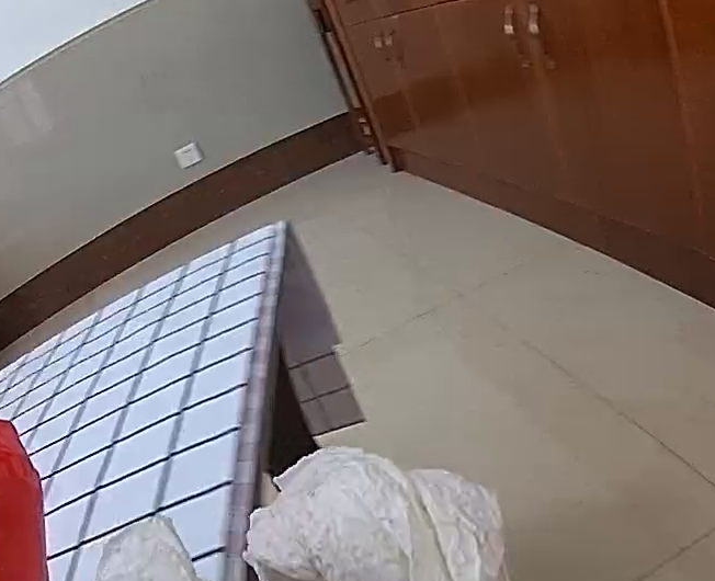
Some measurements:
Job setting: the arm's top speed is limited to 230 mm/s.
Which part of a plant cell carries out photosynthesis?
The chloroplast
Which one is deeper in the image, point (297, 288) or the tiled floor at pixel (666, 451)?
tiled floor at pixel (666, 451)
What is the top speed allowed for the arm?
230 mm/s
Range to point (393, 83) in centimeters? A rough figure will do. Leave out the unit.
200
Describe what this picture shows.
A tilted view of a room shows a white surface with a dark grid pattern, a red object at the left edge, crumpled white material at the bottom, a pale tiled floor, and reddish-brown wooden cabinets near a wall.
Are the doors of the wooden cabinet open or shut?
Shut
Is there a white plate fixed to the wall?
Yes, there is a small white plate on the wall.
